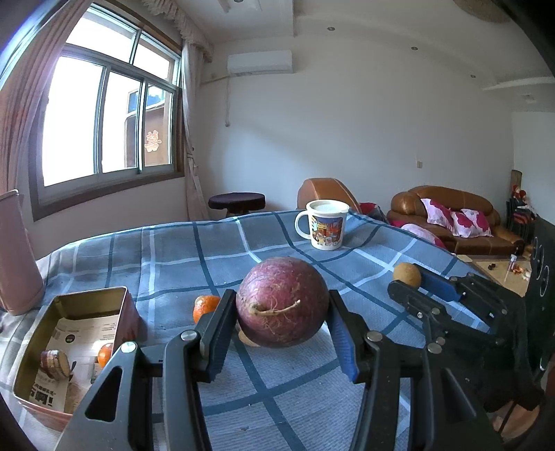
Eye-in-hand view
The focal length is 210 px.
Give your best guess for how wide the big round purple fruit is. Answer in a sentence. The big round purple fruit is approximately 4.4 cm in width.
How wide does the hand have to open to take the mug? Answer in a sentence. From the image, the width of the mug is estimated at 11.9 cm.
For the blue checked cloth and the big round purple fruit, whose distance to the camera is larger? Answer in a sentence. Comparing the big round purple fruit and the blue checked cloth, the more distant object is the blue checked cloth.
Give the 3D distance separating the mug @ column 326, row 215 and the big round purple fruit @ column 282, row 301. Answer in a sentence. From the mug @ column 326, row 215 to the big round purple fruit @ column 282, row 301 it is 37.2 cm.
